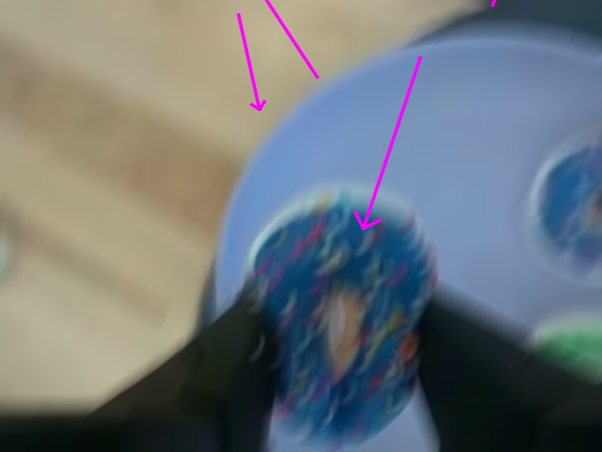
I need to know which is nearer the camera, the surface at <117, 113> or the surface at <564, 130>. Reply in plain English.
The nearer one is the surface at <564, 130>.
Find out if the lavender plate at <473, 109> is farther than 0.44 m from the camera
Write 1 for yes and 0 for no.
0
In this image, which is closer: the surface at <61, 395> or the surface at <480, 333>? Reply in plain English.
Pretty sure it's the surface at <480, 333>.
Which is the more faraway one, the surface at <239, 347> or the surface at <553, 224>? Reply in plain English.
The surface at <553, 224> sits farther back.
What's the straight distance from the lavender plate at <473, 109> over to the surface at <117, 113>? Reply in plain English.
0.169 m or so.
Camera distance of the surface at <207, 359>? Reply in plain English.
0.070 m.
